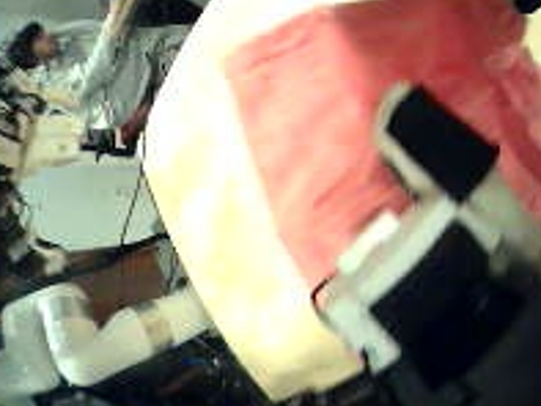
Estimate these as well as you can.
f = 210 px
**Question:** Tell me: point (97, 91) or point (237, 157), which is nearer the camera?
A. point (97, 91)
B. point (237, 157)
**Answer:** B

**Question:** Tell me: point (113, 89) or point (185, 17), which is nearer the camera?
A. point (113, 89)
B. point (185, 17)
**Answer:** A

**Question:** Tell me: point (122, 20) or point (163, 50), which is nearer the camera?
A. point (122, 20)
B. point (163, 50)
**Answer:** A

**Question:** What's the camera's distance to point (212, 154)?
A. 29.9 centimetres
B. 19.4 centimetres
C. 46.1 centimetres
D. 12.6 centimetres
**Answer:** A

